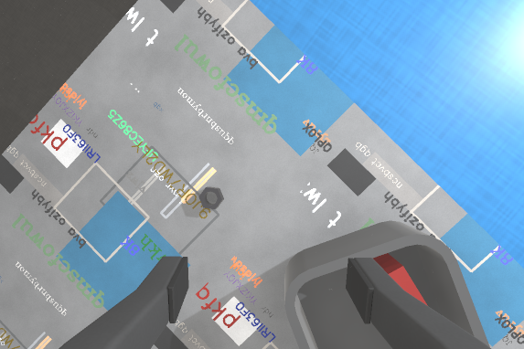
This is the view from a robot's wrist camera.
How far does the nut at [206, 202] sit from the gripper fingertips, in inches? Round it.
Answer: 4
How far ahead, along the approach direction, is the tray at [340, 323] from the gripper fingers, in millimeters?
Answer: 79
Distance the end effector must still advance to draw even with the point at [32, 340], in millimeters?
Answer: 103
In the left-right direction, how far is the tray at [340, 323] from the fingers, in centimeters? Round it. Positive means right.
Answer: 6
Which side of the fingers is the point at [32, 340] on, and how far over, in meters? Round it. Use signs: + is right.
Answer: -0.20
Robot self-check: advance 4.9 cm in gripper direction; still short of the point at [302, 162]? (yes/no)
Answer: yes
